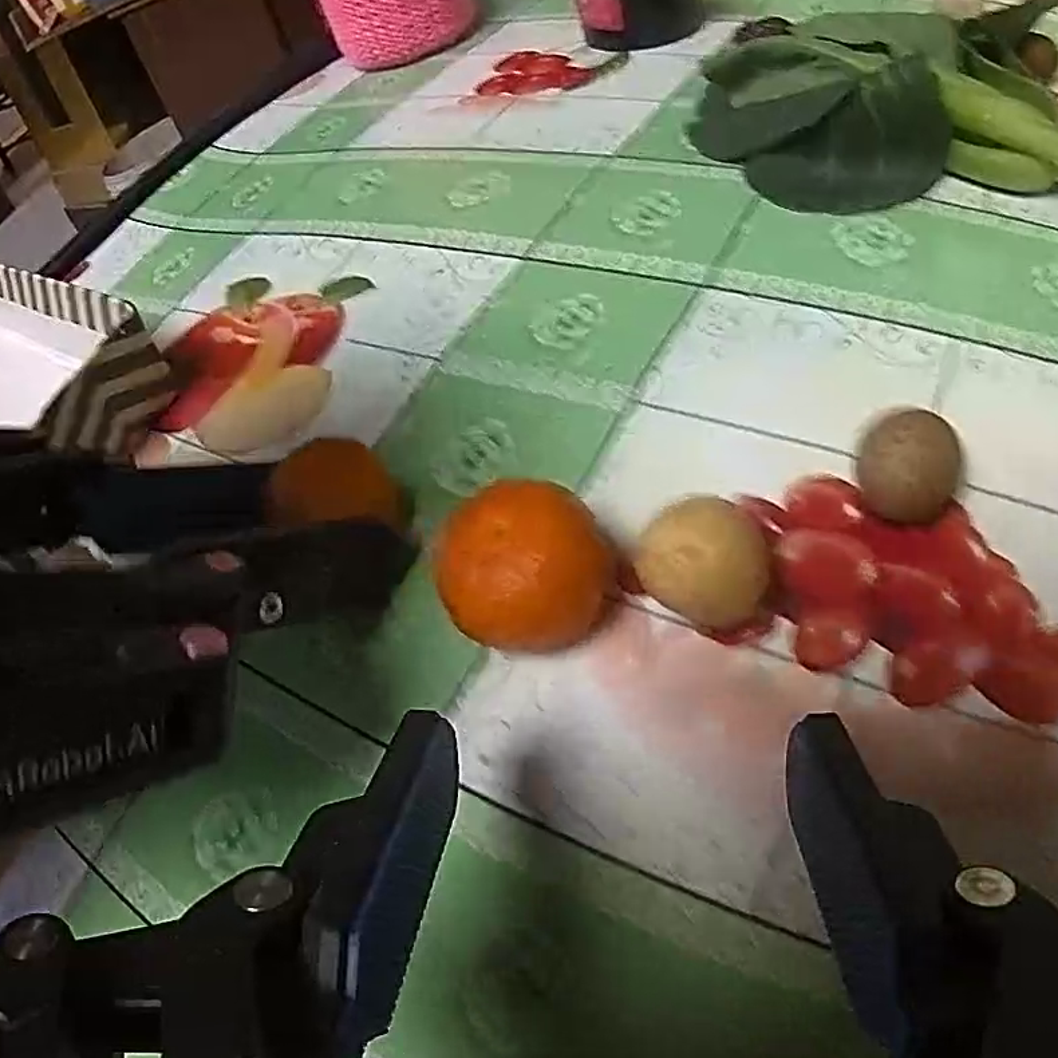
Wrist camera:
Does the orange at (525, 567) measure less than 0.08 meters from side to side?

yes

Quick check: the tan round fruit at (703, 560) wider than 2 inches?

no

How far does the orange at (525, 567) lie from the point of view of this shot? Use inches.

5.6

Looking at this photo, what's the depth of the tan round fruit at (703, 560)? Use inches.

5.5

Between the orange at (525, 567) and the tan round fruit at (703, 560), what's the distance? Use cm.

3.1

